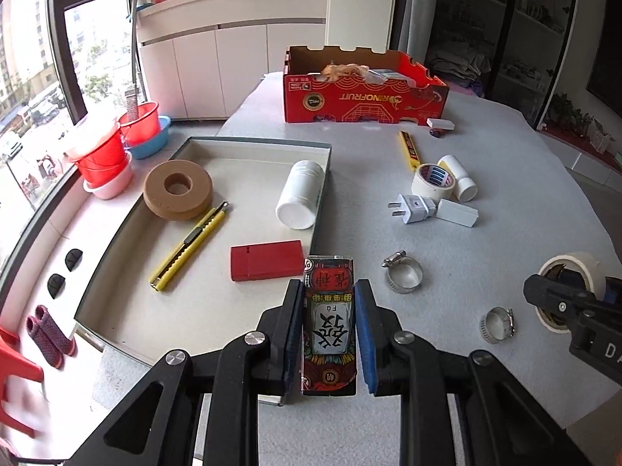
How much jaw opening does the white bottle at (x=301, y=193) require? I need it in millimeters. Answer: It measures about 39 millimeters.
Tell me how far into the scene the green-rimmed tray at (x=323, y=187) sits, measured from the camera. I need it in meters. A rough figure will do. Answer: The camera is 0.28 meters from the green-rimmed tray at (x=323, y=187).
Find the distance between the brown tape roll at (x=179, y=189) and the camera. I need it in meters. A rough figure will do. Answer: About 0.27 meters from the camera.
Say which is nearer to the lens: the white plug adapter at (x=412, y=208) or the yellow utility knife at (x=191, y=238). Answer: That's the yellow utility knife.
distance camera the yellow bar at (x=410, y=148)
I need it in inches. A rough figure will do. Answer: About 15 inches from the camera.
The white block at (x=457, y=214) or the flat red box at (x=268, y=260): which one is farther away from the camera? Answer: That's the white block.
